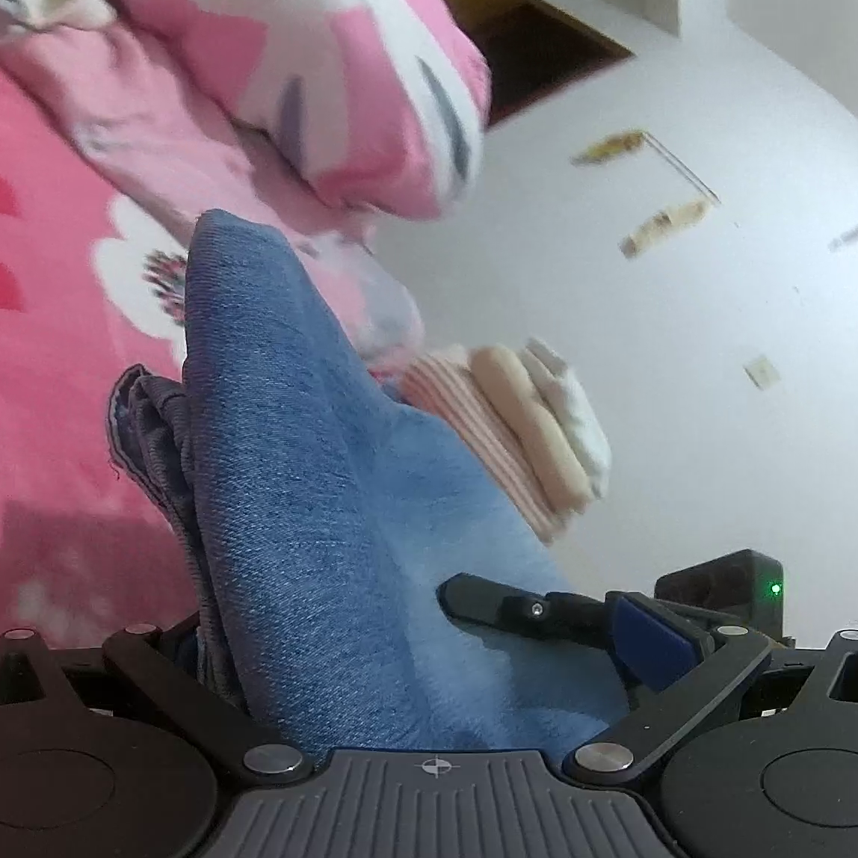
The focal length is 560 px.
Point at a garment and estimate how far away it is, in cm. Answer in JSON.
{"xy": [496, 366], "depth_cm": 69.7}
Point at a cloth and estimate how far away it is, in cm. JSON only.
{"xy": [438, 383], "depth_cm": 71.4}
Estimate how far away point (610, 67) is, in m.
1.924
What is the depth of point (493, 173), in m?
1.983
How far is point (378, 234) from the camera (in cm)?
205.8
